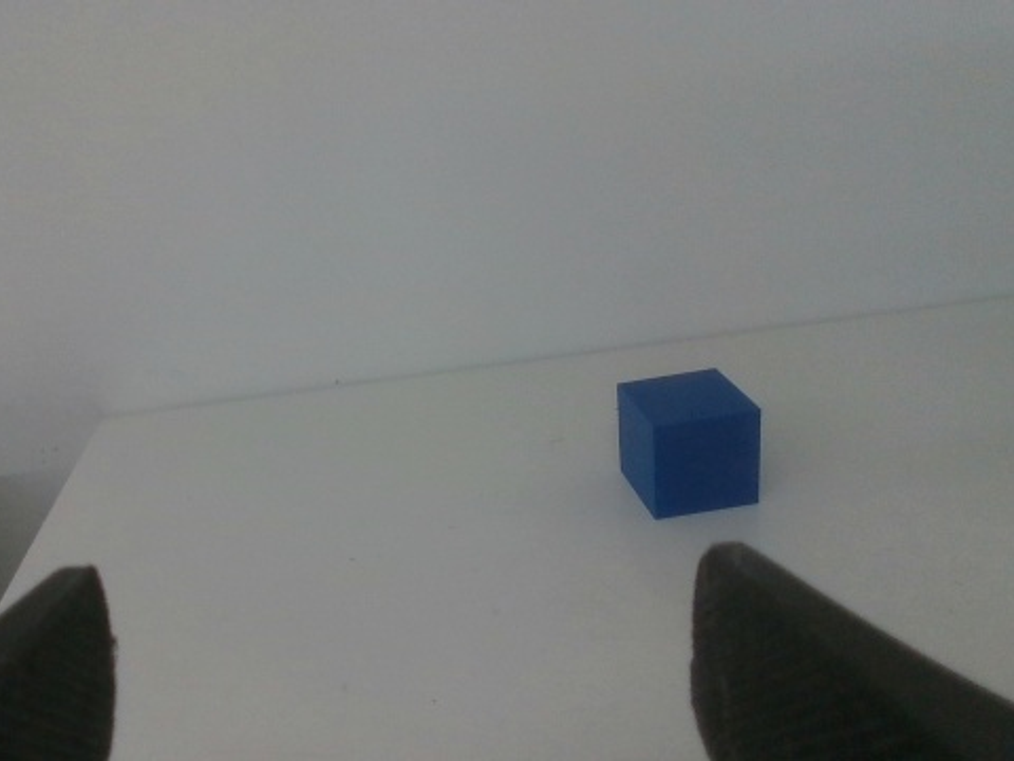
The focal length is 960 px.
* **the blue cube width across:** 2.6 in
